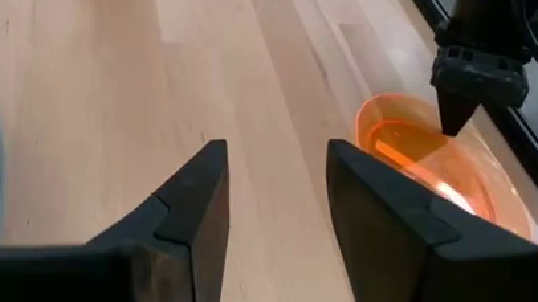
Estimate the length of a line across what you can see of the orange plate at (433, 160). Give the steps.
Real size ≈ 15.9 cm
Edge pixels: (362, 105), (521, 198)
Size in the image = sqrt((521 - 362)^2 + (198 - 105)^2) = 184 px
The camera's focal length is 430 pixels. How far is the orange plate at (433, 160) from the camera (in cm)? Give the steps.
Distance = focal length * real size / size in the image = 430 * 15.9 / 184 = 37.2 cm
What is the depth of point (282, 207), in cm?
27.6
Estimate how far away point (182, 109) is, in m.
0.296
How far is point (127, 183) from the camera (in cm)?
24.7
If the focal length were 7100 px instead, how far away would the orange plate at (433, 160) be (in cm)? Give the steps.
Distance = focal length * real size / size in the image = 7100 * 15.9 / 184 = 613.5 cm
